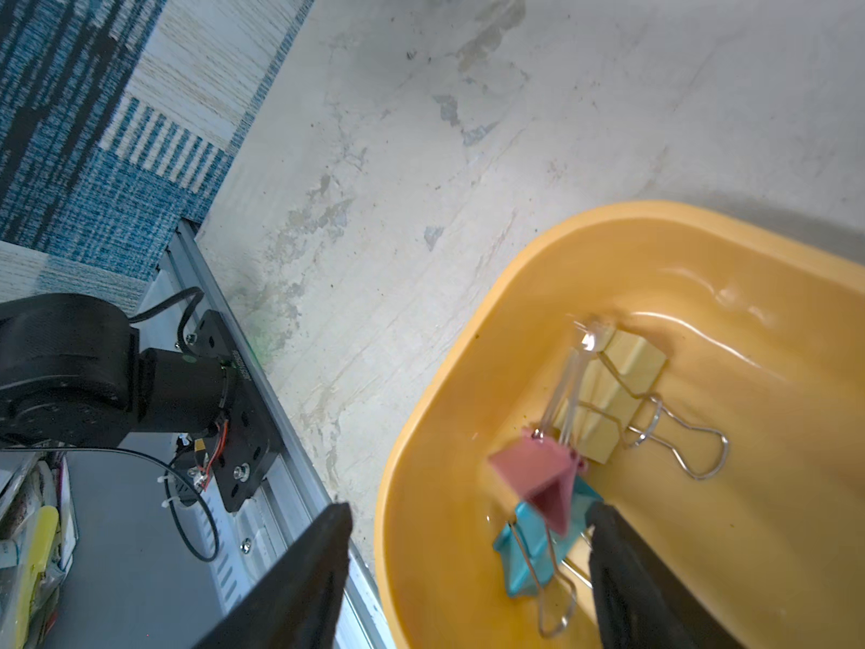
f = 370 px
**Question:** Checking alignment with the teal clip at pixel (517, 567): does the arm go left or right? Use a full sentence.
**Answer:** Relative to my fingers, the teal clip at pixel (517, 567) is on my right.

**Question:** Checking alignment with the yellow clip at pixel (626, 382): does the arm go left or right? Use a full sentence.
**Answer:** Relative to my fingers, the yellow clip at pixel (626, 382) is on my right.

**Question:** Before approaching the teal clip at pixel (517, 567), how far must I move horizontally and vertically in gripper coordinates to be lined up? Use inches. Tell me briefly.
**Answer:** The gripper should go 0.8 inches right and 2.6 inches down.

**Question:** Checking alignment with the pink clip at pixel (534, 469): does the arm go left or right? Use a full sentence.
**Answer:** Relative to my fingers, the pink clip at pixel (534, 469) is on my right.

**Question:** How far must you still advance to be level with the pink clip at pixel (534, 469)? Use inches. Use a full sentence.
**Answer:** The along-axis distance from the fingertips to the pink clip at pixel (534, 469) works out to 1.8 inches.

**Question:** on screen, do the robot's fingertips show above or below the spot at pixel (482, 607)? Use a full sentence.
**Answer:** In the photo, the robot's fingertips are above the spot at pixel (482, 607).

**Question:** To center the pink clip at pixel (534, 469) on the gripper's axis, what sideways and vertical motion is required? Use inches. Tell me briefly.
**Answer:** It's 1.0 inches right and 1.1 inches down.

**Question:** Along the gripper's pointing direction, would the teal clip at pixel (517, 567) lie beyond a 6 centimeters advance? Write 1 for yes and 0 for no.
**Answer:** 0

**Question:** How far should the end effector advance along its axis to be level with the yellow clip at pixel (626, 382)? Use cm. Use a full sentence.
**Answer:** Looking down the gripper's axis, the fingertips are behind the yellow clip at pixel (626, 382) by 6.3 centimeters.

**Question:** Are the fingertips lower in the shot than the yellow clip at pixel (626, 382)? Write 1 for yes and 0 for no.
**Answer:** 1.

